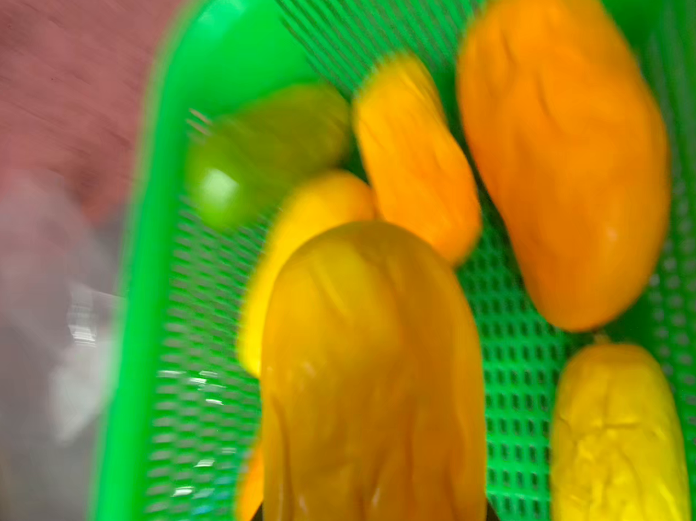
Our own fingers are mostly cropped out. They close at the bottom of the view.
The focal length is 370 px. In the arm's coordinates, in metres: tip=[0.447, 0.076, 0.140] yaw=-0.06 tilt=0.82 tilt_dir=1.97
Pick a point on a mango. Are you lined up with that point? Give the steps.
Mango: at (372, 420)
Going straight down, the gripper lands at: (375, 507)
Gap right in the image ≈ 0.013 m
Gap up in the image ≈ 0.022 m
Image right, in the arm's axes = (cos(yaw), sin(yaw)) = (cos(-0.06), sin(-0.06)) = (0.998, -0.060)
Image up, in the arm's axes = (-sin(yaw), cos(yaw)) = (0.060, 0.998)
Move = gap right × image right + gap up × image up = 0.013 × (0.998, -0.060) + 0.022 × (0.060, 0.998) = (0.014, 0.021) m
New position = tip + move = (0.447, 0.076) + (0.014, 0.021) = (0.461, 0.097) m
Distance to move = √(0.014² + 0.021²) = 0.025 m
Lined up (within 0.02 m)? 0.025 ≥ 0.02, so no
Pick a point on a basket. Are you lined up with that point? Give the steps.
Basket: at (127, 375)
Going straight down, the gripper lands at: (375, 507)
Gap right in the image ≈ -0.140 m
Gap up in the image ≈ 0.035 m
Image right, in the arm's axes = (cos(yaw), sin(yaw)) = (cos(-0.06), sin(-0.06)) = (0.998, -0.060)
Image up, in the arm's axes = (-sin(yaw), cos(yaw)) = (0.060, 0.998)
Move = gap right × image right + gap up × image up = -0.140 × (0.998, -0.060) + 0.035 × (0.060, 0.998) = (-0.138, 0.043) m
New position = tip + move = (0.447, 0.076) + (-0.138, 0.043) = (0.309, 0.119) m
Distance to move = √((-0.138)² + 0.043²) = 0.145 m
Lined up (within 0.02 m)? 0.145 ≥ 0.02, so no
